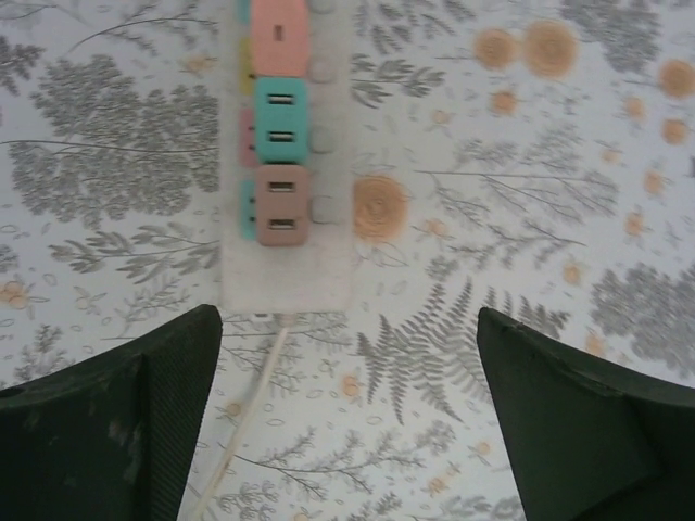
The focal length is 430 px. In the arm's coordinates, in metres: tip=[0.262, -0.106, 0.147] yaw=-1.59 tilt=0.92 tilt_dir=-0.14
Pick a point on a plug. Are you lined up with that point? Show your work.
Plug: pixel (280, 192)
Where the gripper would land, going straight down: (319, 299)
Offset right in the picture ≈ -0.024 m
Offset up in the picture ≈ 0.054 m
Picture right, in the arm's axes = (cos(yaw), sin(yaw)) = (cos(-1.59), sin(-1.59)) = (-0.019, -1.000)
Picture up, in the arm's axes = (-sin(yaw), cos(yaw)) = (1.000, -0.019)
Move = offset right × picture right + offset up × picture up = -0.024 × (-0.019, -1.000) + 0.054 × (1.000, -0.019) = (0.054, 0.023) m
Target = tip + move = (0.262, -0.106) + (0.054, 0.023) = (0.316, -0.083) m
Distance to move = √(0.054² + 0.023²) = 0.059 m
Lined up (within 0.02 m)? 0.059 ≥ 0.02, so no
